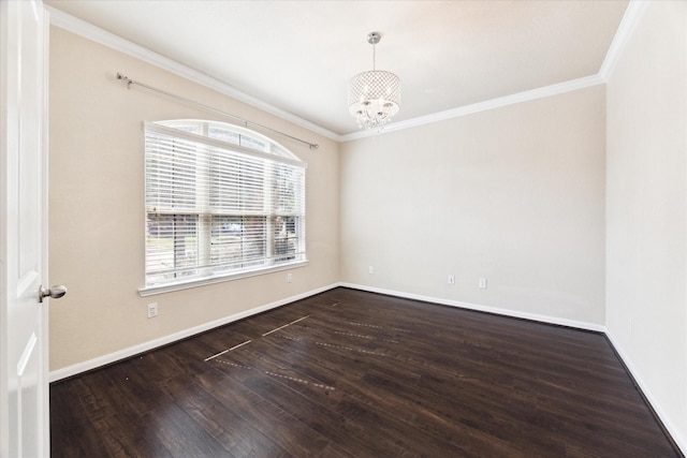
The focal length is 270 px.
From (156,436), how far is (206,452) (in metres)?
0.36

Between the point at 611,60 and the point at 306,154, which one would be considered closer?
the point at 611,60

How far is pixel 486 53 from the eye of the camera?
252 cm

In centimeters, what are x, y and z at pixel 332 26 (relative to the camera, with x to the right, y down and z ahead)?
(-9, -162, 217)

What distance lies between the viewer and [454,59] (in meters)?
2.62

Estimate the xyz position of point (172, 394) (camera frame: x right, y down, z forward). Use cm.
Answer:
(-121, 117, 191)

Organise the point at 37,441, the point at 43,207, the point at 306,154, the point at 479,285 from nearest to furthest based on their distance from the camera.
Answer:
1. the point at 37,441
2. the point at 43,207
3. the point at 479,285
4. the point at 306,154

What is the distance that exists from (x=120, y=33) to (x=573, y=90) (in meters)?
4.49

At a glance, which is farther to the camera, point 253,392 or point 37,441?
point 253,392

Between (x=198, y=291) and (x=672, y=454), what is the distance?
3671 millimetres

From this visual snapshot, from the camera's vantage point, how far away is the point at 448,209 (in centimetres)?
386

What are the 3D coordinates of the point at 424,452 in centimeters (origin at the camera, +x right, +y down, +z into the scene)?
(43, 119, 144)

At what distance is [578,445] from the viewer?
4.88ft

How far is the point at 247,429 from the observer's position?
5.26 feet

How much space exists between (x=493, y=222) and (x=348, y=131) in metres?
2.72

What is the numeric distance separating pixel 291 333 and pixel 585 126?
3931 millimetres

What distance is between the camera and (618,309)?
2.49m

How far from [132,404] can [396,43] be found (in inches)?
134

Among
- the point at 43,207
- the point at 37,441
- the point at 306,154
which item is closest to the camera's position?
the point at 37,441

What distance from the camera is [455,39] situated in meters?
2.32

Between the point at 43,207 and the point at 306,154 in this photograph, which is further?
the point at 306,154

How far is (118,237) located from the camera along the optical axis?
2.37 m

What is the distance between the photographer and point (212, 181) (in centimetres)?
302
